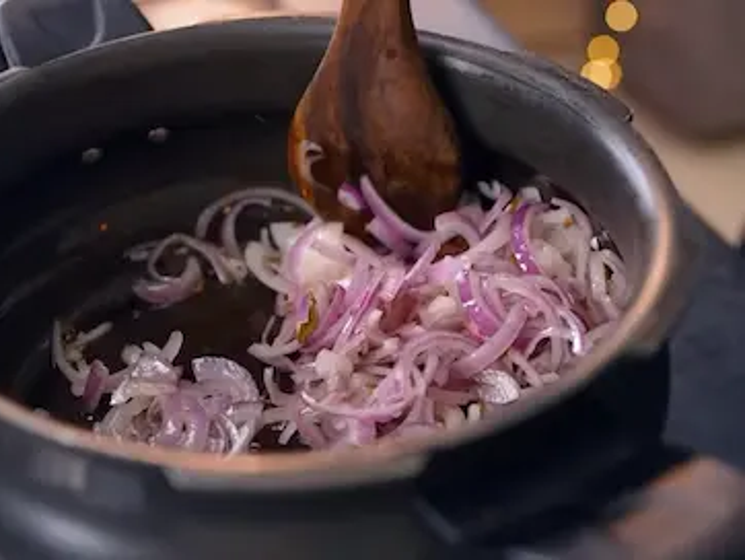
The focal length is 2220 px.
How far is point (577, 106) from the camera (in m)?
0.655
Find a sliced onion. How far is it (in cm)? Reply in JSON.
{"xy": [389, 213], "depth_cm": 71.1}
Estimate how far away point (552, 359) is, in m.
0.664
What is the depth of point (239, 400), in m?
0.678
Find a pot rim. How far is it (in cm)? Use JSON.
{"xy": [299, 462], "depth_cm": 54.2}
